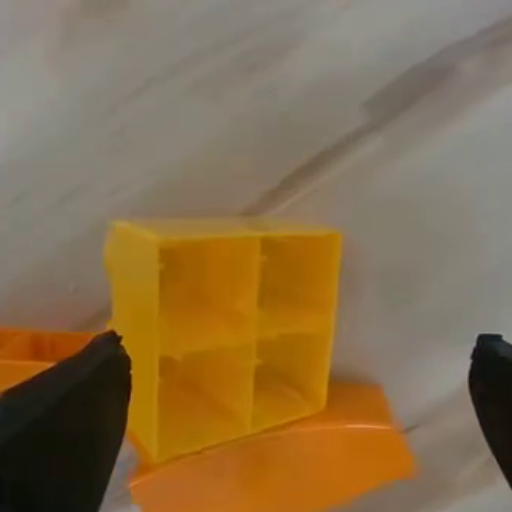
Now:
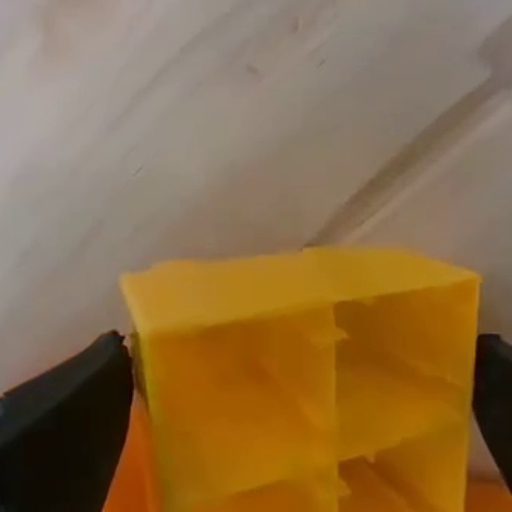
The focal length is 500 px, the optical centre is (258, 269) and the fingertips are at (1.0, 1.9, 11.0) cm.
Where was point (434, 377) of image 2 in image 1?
[311, 297]
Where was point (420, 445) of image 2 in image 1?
[304, 340]
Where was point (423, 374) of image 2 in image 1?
[304, 296]
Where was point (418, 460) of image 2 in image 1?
[303, 353]
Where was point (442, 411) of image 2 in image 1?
[317, 318]
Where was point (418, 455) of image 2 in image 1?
[303, 349]
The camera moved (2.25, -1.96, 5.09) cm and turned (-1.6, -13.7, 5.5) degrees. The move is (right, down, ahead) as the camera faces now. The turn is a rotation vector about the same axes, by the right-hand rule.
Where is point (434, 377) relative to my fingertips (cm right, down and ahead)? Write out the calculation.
Match in image 1: (311, 297)
Lens distortion: small
Without the rotation = (311, 297) rotated by (1.6, 13.7, -5.5) degrees = (439, 273)
Disparity in y = 273 - 377 = -104 px
Pixels from centre = 273 - 269 = 4 px
Depth = (focal length * move down - pixels from centre * move ahead) / disparity = (500 * (-1.96) - 4 * 5.09) / (-104) = (-980 - 20.36) / (-104) = -1000.36 / (-104) = 9.6 cm
Right of the camera = (x - centre x) * depth / focal length = (434 - 258) * 9.6 / 500 = 3.4 cm
Down from the camera = (y - centre y) * depth / focal length = (377 - 269) * 9.6 / 500 = 2.1 cm
Offset = (right, down, depth) - fingertips = (3.4, 2.1, 9.6) - (1.0, 1.9, 11.0) = (2.4, 0.2, -1.4) cm
Is that point where the fingertips would close? maybe
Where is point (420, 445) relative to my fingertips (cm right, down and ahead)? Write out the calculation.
Match in image 1: (304, 340)
Lens distortion: small
Without the rotation = (304, 340) rotated by (1.6, 13.7, -5.5) degrees = (436, 318)
Disparity in y = 318 - 445 = -127 px
Pixels from centre = 318 - 269 = 49 px
Depth = (focal length * move down - pixels from centre * move ahead) / disparity = (500 * (-1.96) - 49 * 5.09) / (-127) = (-980 - 249.41) / (-127) = -1229.41 / (-127) = 9.7 cm
Right of the camera = (x - centre x) * depth / focal length = (420 - 258) * 9.7 / 500 = 3.1 cm
Down from the camera = (y - centre y) * depth / focal length = (445 - 269) * 9.7 / 500 = 3.4 cm
Offset = (right, down, depth) - fingertips = (3.1, 3.4, 9.7) - (1.0, 1.9, 11.0) = (2.1, 1.5, -1.3) cm
Is that point where the fingertips would close? maybe
